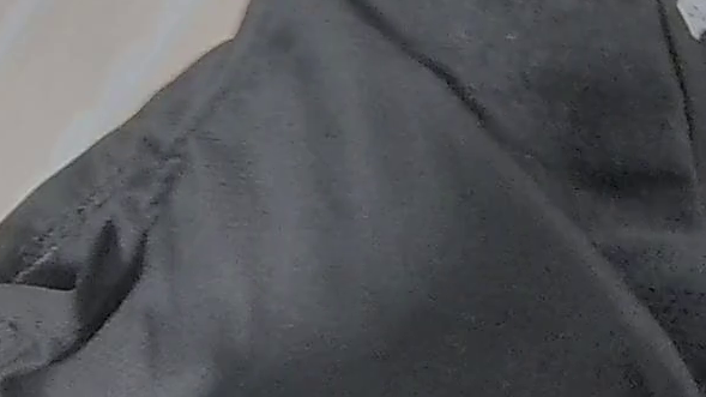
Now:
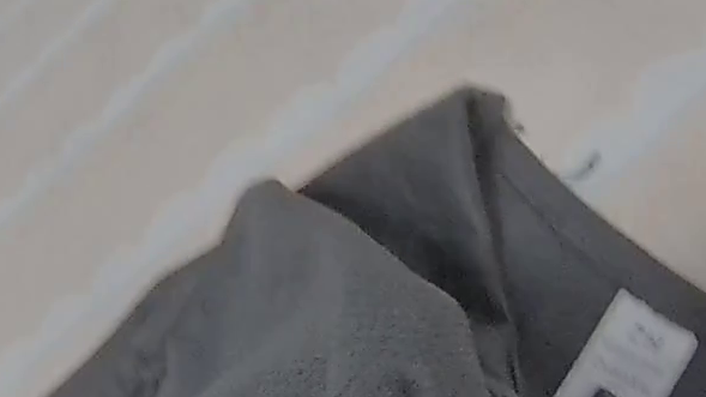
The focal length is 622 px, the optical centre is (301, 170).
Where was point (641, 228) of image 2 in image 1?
out of view
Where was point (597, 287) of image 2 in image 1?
out of view
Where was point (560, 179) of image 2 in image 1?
out of view
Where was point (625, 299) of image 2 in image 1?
out of view
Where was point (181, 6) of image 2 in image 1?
out of view
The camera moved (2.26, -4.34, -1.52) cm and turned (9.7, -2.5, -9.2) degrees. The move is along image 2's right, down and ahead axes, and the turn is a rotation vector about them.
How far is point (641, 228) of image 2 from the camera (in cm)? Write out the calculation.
In image 1: out of view, so can't triangulate
Depth by eye ≈ 14.0 cm
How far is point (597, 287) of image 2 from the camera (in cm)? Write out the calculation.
In image 1: out of view, so can't triangulate
Depth by eye ≈ 13.8 cm
